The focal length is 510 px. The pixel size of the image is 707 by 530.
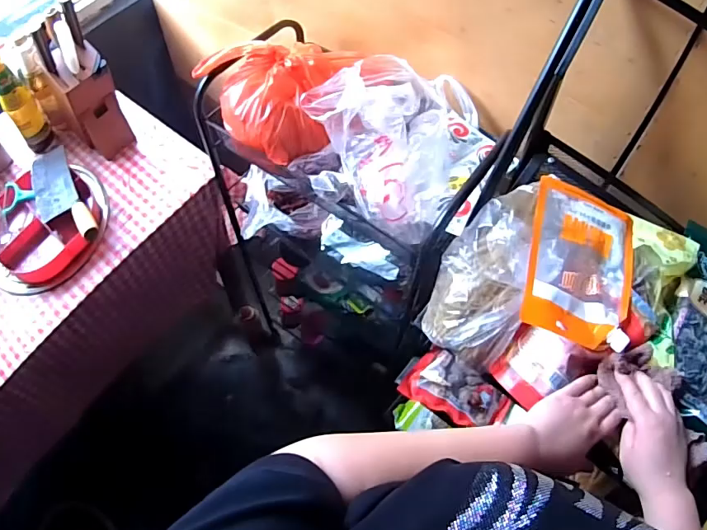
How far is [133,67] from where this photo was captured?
1.219 metres

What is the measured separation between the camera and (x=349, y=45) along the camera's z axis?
851mm

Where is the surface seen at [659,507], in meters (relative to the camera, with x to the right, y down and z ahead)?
(0.318, 0.248, 0.409)

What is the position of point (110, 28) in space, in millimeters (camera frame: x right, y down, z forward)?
(-653, -647, 1157)

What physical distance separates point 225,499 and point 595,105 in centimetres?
67.5

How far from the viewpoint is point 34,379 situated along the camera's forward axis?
75.3cm

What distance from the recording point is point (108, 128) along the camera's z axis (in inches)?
34.37

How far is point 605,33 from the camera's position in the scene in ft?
1.790

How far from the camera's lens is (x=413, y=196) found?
0.680m

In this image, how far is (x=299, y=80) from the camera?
0.705 meters

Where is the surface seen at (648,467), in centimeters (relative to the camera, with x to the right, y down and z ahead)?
(31.5, 21.4, 44.0)

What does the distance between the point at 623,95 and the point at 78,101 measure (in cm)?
88.7

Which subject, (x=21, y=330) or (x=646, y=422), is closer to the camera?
(x=646, y=422)

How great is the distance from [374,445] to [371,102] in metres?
0.444

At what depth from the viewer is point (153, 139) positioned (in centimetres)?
93.3

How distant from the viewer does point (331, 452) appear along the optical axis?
0.395 m

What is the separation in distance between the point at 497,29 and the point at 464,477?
1.964ft

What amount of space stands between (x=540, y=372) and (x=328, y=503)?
0.347 meters

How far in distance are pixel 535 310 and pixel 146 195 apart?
69.7cm
